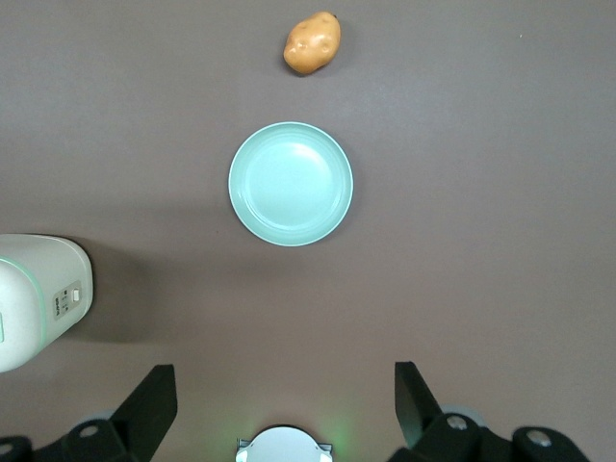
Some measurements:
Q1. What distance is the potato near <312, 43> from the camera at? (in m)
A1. 0.522 meters

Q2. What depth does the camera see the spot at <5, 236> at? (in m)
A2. 0.579 meters

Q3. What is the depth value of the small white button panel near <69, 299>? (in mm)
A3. 572 millimeters

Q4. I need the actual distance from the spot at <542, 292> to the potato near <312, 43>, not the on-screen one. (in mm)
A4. 575 millimeters

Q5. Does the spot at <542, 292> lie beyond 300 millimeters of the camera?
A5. yes

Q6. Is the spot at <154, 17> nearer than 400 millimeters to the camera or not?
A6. no

